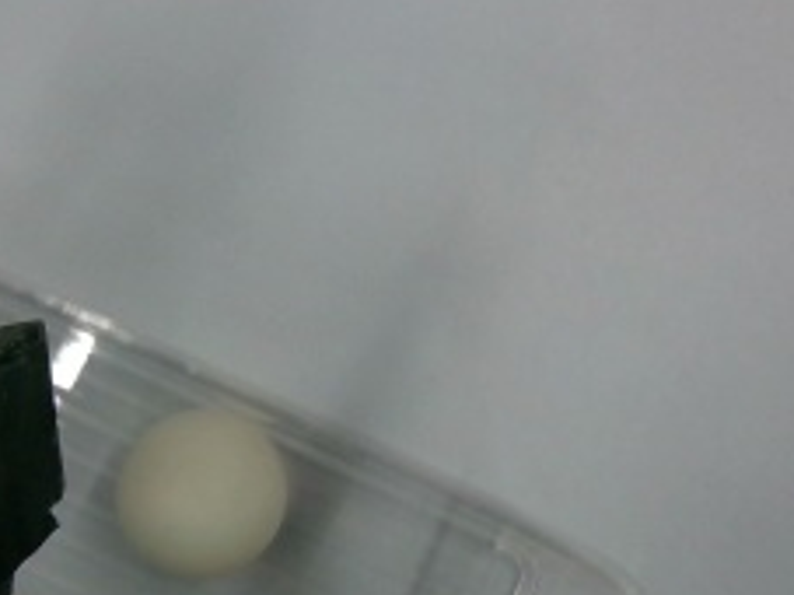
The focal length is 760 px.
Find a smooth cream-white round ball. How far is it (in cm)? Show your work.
Pixel: (204, 481)
Edges: (117, 493), (285, 493)
Apparent size = 285 - 117 = 168 px
Actual size ≈ 4.1 cm
Depth = focal length · actual size / apparent size = 760 · 4.1 / 168 = 18.5 cm
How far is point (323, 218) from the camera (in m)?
0.222
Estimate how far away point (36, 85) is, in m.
0.225
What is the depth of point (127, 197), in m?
0.221
